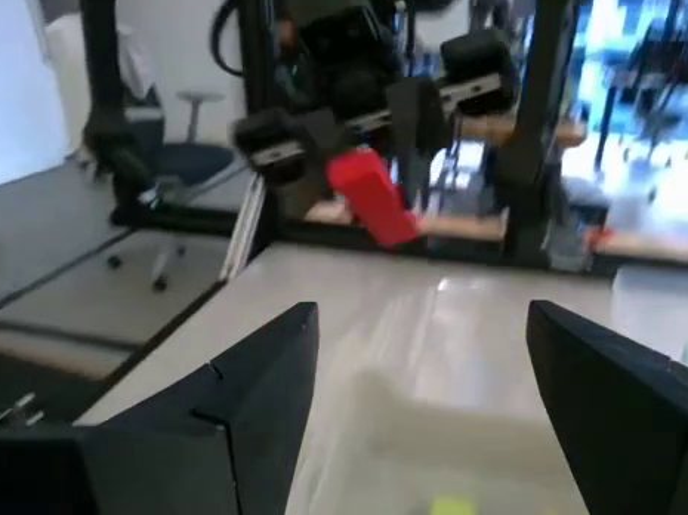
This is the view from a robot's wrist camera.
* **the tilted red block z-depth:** 24.9 cm
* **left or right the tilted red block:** Left
